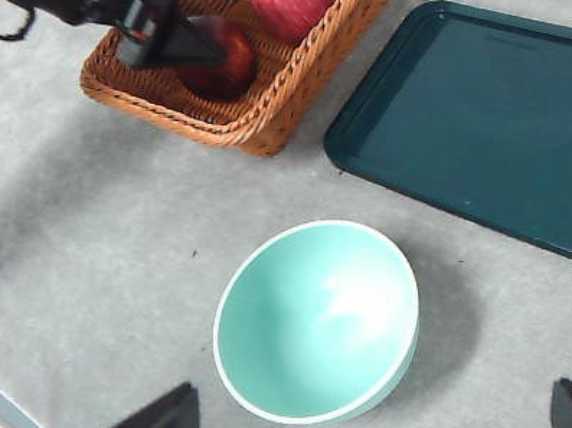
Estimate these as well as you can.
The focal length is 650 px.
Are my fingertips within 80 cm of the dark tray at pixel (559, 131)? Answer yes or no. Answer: Yes.
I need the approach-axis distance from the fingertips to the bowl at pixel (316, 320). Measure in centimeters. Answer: Approx. 26.7 cm.
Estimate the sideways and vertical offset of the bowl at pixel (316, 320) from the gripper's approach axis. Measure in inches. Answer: Left by 1.5 in, down by 4.9 in.
